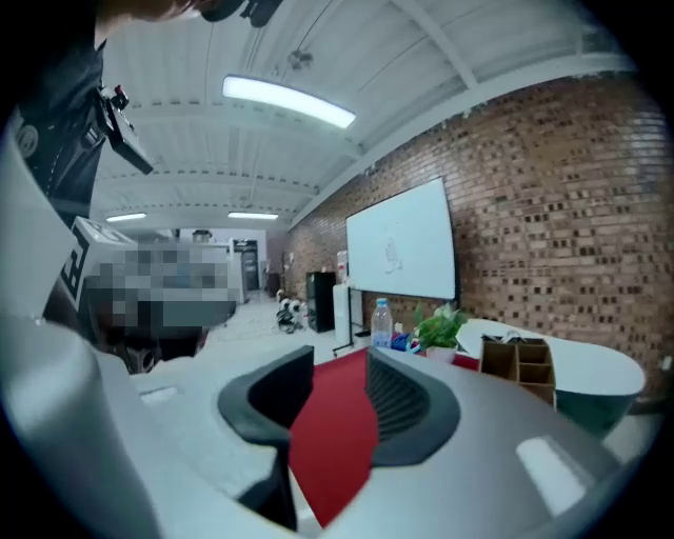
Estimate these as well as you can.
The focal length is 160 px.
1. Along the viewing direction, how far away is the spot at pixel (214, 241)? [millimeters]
It's 3981 mm away.
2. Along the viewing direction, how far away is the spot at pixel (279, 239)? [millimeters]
It's 5196 mm away.
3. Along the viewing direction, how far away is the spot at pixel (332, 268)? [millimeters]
It's 2932 mm away.
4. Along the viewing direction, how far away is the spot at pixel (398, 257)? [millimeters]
It's 1359 mm away.
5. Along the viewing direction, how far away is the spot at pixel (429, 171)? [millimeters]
It's 1312 mm away.
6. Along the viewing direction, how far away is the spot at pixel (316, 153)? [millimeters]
It's 2232 mm away.
